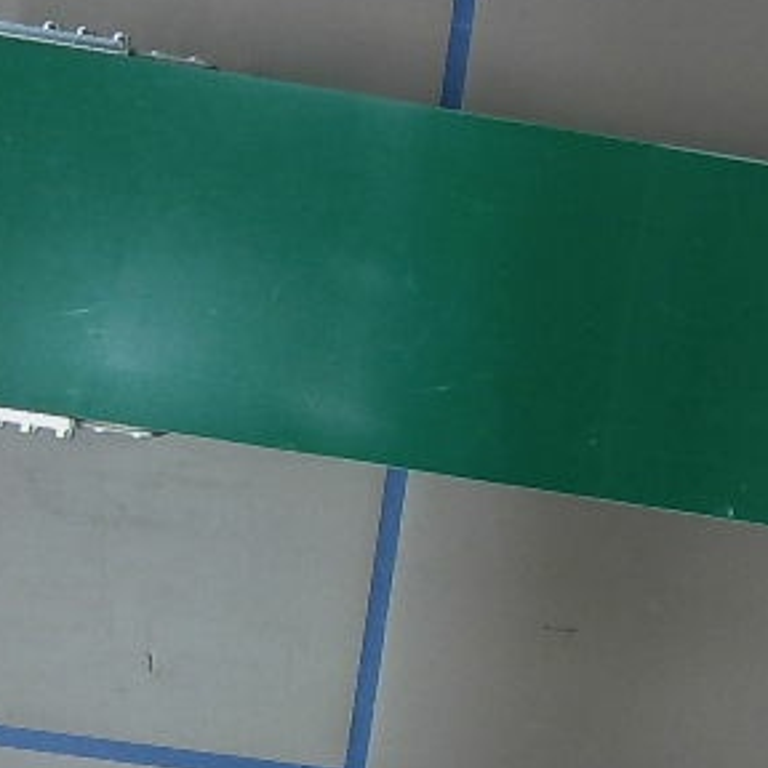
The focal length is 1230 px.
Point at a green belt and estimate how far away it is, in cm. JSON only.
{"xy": [164, 246], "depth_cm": 51.0}
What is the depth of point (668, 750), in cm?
59.6
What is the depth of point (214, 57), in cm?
57.6
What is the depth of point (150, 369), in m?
0.512
